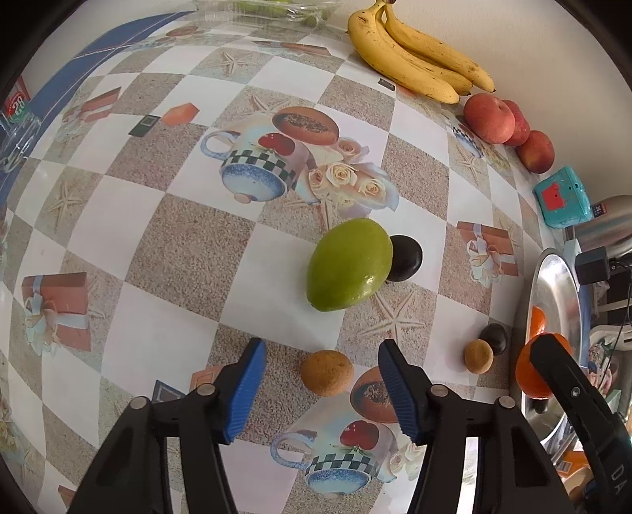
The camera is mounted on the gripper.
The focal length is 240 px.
Q: A scan reads the image's pixels row by row starting from the bottom. Which does it reach first, the green mango or the small brown fruit @ (x=326, y=372)?
A: the small brown fruit
Q: Sliding a ruler held flat across the picture from its top edge downward, which of the dark plum or the small brown fruit @ (x=326, y=372) does the ruler reach first?
A: the dark plum
